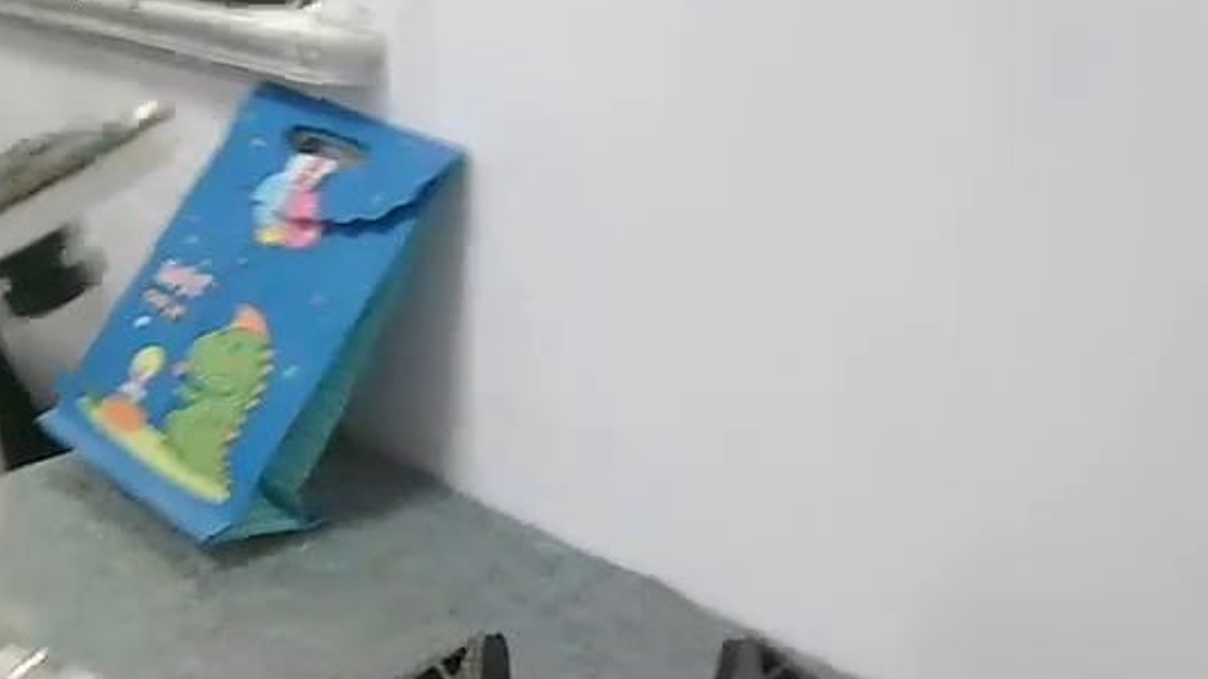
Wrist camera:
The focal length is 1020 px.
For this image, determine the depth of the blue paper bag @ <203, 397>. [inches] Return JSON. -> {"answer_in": 24.6}
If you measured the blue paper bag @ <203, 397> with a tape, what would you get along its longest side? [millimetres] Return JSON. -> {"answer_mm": 276}
